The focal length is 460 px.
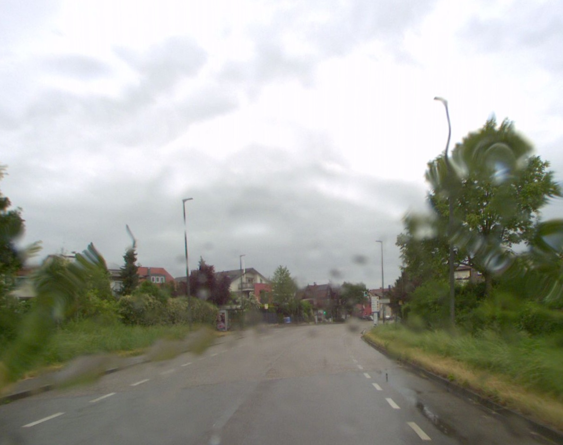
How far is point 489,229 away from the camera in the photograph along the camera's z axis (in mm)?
25387

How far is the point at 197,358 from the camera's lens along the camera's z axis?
16.5 meters

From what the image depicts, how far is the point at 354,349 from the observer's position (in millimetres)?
20638

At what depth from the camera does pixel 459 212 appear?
24.9 metres

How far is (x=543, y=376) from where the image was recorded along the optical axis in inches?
252

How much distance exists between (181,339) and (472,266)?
17.2 meters

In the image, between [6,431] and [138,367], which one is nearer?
[6,431]

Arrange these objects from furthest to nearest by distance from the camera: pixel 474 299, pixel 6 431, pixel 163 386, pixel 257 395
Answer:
pixel 474 299, pixel 163 386, pixel 257 395, pixel 6 431

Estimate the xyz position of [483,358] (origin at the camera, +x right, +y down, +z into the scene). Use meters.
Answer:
(4.46, 2.94, 9.56)

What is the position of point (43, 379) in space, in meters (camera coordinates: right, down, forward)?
(-5.69, 3.73, 10.74)

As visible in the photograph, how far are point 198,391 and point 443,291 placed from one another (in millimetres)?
24201

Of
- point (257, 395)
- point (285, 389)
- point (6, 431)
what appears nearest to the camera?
point (6, 431)

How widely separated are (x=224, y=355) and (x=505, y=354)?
11822mm

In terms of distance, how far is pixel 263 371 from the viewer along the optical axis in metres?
12.5

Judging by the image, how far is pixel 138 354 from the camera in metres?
18.1

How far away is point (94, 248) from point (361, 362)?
55.0 m

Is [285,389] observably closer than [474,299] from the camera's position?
Yes

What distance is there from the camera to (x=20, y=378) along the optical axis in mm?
10929

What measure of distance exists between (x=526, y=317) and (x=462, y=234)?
866 cm

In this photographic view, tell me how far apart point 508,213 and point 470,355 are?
49.3ft

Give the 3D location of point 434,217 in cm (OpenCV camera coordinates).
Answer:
(805, -17, 2422)

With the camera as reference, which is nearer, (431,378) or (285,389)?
(285,389)

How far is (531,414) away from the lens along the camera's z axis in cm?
579
